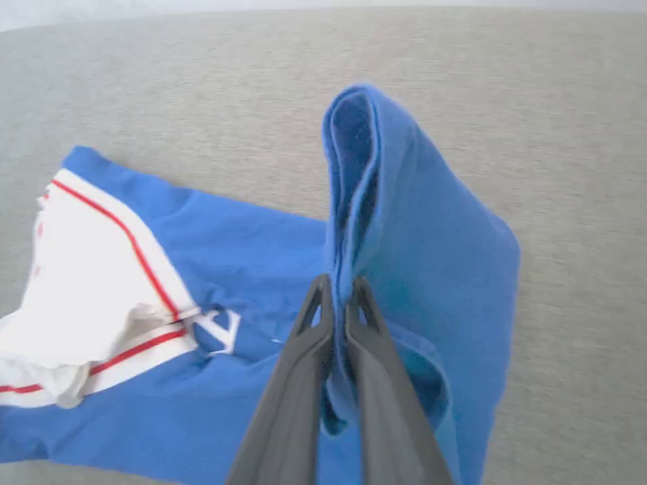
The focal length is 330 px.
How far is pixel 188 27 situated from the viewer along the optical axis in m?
0.36

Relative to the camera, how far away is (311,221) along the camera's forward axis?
0.22m

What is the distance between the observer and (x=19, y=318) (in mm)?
230

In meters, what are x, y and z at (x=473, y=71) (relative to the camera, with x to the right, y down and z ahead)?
(0.121, -0.138, 0.259)

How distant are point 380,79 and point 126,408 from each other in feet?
0.97

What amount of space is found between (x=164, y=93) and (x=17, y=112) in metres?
0.18

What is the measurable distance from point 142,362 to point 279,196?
0.449ft

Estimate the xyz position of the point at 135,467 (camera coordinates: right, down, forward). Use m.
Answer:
(-0.111, 0.133, 0.197)

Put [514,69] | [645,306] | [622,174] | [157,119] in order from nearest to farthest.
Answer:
[645,306]
[622,174]
[514,69]
[157,119]

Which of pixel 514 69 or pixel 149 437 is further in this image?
pixel 514 69

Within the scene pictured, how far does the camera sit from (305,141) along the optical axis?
0.837 ft

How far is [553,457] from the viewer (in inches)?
6.39

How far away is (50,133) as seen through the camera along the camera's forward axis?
0.32 m

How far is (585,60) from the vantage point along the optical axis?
24.8 cm

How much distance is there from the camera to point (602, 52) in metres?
0.25

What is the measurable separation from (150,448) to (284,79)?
0.29 meters

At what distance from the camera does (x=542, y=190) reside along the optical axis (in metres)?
0.21

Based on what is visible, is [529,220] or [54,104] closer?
[529,220]

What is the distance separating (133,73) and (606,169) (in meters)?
0.42

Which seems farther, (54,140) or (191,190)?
(54,140)

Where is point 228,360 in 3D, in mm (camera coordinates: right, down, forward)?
(-56, 70, 200)

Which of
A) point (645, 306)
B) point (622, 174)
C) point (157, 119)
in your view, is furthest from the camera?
point (157, 119)

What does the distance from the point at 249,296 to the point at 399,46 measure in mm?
248
